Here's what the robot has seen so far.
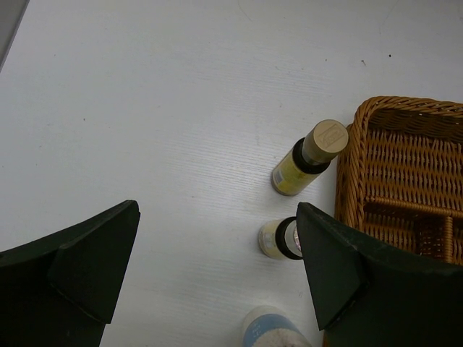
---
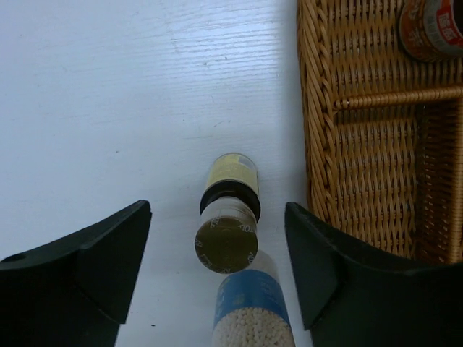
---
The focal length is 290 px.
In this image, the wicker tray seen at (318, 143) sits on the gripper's right.
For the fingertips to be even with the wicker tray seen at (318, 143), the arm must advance 0.064 m.
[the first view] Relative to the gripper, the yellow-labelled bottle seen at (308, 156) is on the right.
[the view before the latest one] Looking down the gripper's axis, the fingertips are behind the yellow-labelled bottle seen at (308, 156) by 0.083 m.
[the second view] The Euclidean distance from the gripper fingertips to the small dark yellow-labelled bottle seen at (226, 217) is 0.028 m.
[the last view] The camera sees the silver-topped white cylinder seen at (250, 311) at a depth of 0.196 m.
